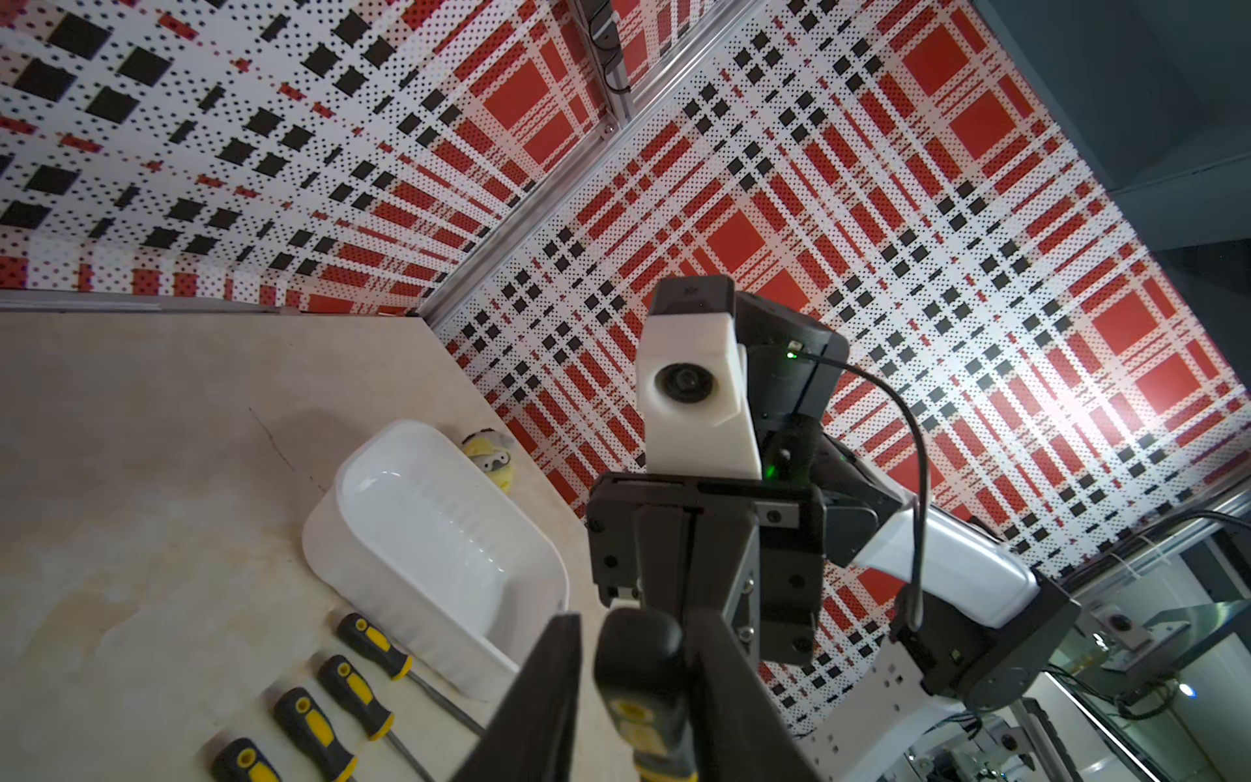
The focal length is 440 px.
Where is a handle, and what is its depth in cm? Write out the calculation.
Location: (341, 677)
Edge pixels: (326, 661), (386, 733)
Size in the image = sqrt((386 - 326)**2 + (733 - 661)**2) = 94 px
Real size ~ 6.2 cm
Distance from the camera = focal length * real size / size in the image = 440 * 6.2 / 94 = 29.0 cm
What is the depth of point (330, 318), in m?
0.544
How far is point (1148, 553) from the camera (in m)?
0.679
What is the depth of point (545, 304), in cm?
78.9
